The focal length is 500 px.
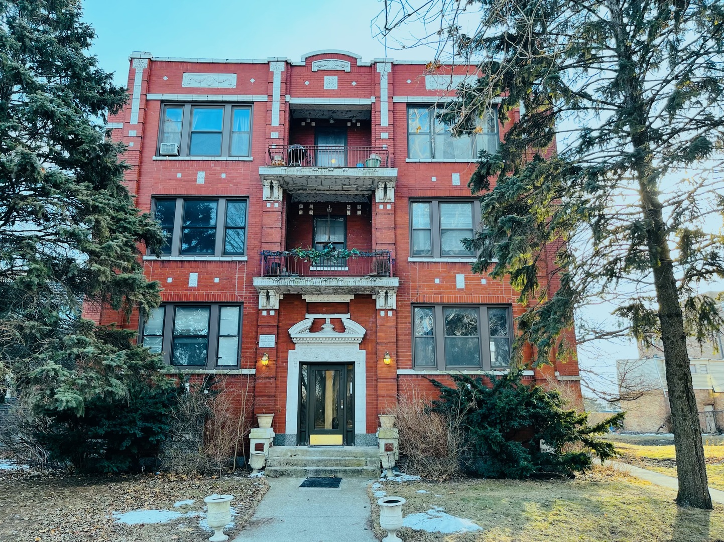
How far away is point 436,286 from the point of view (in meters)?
14.8

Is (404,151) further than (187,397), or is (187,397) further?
(404,151)

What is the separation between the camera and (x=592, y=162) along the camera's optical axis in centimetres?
930

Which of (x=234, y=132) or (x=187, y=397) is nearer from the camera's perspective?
(x=187, y=397)

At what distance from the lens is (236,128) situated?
16.1 meters

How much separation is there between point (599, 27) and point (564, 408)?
8.81m

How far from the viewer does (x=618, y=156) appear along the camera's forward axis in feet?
28.8

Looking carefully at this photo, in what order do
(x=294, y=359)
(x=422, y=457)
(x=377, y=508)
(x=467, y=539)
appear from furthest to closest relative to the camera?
(x=294, y=359) > (x=422, y=457) > (x=377, y=508) > (x=467, y=539)

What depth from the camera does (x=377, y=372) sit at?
1396 cm

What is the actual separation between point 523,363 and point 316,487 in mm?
6604

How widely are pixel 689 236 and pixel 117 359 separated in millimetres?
10337

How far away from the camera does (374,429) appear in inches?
539

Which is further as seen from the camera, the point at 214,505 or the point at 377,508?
the point at 377,508

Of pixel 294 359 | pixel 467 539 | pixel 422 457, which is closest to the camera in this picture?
pixel 467 539

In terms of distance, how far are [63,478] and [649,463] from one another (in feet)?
50.8

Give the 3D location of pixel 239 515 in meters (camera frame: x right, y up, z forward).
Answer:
(-2.07, -4.11, 8.48)

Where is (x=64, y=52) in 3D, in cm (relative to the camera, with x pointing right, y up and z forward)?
(-584, 428, 988)

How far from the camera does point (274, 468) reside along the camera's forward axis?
1210 centimetres

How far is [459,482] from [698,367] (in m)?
29.9

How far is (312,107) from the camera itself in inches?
644

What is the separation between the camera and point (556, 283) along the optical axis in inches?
595

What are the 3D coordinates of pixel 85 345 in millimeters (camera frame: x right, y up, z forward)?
(-4950, -1333, 9008)

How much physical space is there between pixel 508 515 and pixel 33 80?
11.2 metres
